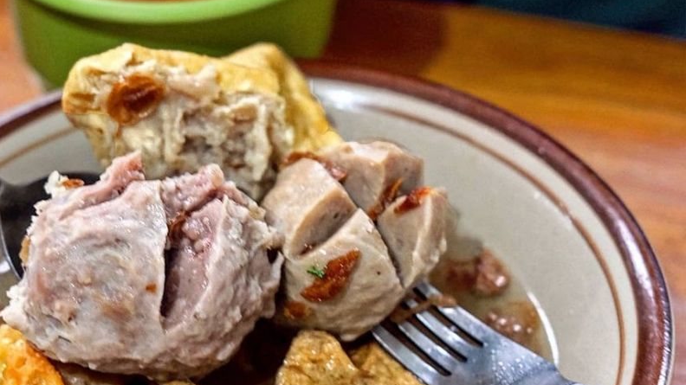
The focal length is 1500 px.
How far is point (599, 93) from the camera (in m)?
0.47
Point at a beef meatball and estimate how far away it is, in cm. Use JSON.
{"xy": [145, 273], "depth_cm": 33.6}
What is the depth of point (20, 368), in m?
0.35
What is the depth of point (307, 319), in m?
0.36
